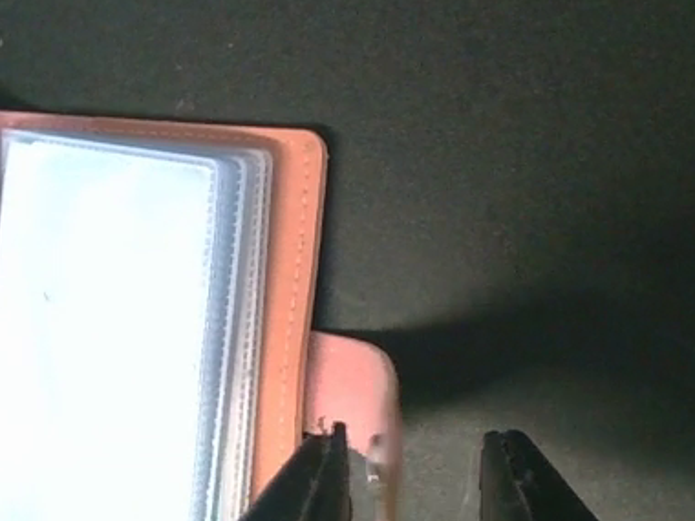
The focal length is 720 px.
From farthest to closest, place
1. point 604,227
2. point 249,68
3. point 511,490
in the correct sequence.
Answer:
1. point 249,68
2. point 604,227
3. point 511,490

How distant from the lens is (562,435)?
0.133m

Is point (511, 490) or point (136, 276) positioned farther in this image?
point (136, 276)

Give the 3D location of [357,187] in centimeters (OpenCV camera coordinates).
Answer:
(0.2, -1.5, 14.4)

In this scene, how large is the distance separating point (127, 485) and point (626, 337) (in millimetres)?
103

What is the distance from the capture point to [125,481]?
151 millimetres

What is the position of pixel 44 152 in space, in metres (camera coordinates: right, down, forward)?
(-0.061, -0.022, 0.147)

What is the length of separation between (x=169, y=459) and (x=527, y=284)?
0.258 feet

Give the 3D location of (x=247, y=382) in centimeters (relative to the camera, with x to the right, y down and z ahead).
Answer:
(-1.9, 2.4, 14.3)

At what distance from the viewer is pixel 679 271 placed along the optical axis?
0.403ft

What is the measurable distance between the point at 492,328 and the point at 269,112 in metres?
0.064

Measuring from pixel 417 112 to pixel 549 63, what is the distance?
0.087ft

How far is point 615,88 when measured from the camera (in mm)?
124

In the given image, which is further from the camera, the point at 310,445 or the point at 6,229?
the point at 6,229

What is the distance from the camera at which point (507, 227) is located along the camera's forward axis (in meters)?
0.134

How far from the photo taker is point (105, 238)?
0.474 ft

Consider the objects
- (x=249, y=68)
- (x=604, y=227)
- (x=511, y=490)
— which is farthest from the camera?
(x=249, y=68)

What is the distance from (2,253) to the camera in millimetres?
152

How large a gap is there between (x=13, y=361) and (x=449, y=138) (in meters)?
0.102

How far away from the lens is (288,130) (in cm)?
14.5

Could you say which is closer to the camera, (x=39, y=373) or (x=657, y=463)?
(x=657, y=463)

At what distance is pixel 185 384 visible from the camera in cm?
14.4
